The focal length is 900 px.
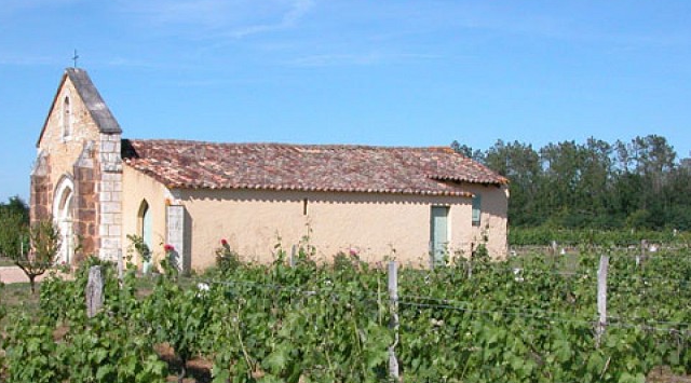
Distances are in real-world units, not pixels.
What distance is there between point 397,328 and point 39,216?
1807 cm

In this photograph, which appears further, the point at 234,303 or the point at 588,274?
the point at 588,274

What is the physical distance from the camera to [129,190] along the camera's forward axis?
20.9 meters

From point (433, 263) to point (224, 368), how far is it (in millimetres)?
6795

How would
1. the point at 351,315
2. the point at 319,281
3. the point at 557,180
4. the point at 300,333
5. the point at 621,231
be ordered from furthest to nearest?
1. the point at 557,180
2. the point at 621,231
3. the point at 319,281
4. the point at 351,315
5. the point at 300,333

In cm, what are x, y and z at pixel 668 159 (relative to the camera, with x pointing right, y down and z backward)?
(2384, -239, -6663)

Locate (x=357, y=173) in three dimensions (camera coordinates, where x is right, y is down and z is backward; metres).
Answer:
(0.32, -0.47, -22.91)

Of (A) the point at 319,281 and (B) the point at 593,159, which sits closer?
(A) the point at 319,281

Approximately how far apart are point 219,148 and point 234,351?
16.6m

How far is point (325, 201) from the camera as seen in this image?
21558 millimetres

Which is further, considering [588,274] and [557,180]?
[557,180]

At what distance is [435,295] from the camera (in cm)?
972

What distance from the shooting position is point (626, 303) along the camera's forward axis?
36.2ft

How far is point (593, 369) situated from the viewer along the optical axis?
6280mm

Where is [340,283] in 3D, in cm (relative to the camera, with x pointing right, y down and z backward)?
(-6, 104, -1017)

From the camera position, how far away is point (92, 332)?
673 centimetres

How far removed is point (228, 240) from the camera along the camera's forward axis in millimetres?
20453

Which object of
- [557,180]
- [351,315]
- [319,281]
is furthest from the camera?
[557,180]

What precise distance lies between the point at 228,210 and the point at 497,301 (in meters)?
11.4

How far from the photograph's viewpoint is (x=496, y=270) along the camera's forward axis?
12734 mm

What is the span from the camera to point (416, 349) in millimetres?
7972

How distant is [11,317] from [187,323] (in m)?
1.83

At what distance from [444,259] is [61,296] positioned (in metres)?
5.11
